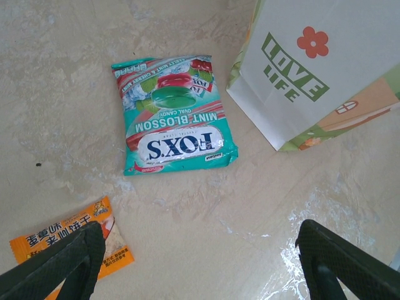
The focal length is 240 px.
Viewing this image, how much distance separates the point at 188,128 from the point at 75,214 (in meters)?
0.158

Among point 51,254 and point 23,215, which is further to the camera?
point 23,215

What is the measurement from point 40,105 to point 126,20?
0.170 metres

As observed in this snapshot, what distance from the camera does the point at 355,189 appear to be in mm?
321

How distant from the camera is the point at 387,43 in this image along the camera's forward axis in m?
0.154

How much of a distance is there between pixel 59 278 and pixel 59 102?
28.6 centimetres

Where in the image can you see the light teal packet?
[175, 118]

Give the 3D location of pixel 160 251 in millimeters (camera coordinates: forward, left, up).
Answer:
(270, 41, -115)

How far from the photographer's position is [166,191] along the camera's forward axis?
0.290 metres

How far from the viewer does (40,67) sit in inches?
12.36

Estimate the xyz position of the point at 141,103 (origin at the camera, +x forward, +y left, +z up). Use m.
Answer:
(0.281, 0.064, 0.051)

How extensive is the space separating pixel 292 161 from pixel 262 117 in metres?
0.071

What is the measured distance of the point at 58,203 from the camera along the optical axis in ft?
0.889

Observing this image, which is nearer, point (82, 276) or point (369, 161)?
point (82, 276)

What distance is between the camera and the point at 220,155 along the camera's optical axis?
0.939 feet

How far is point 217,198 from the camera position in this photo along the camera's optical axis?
0.295 meters

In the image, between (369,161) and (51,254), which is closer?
(51,254)

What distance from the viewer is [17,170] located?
275 millimetres
